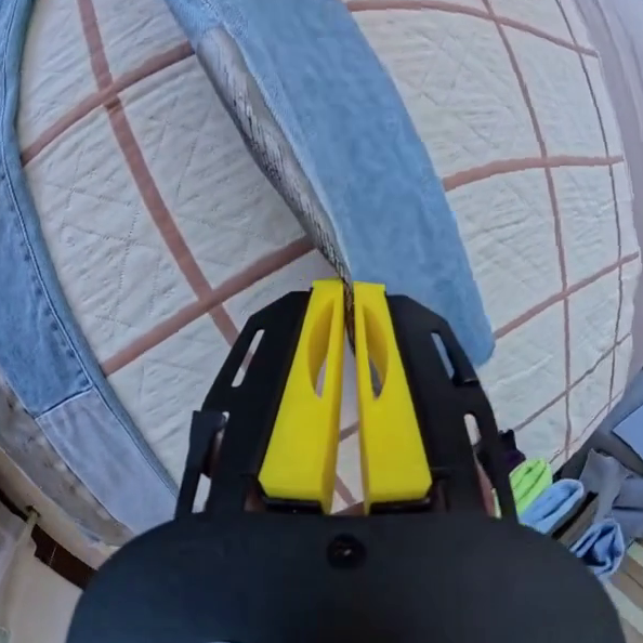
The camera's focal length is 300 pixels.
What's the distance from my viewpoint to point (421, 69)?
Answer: Approximately 246 mm.
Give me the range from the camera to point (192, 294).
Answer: Approximately 267 mm.
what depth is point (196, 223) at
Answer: Approximately 250 mm.
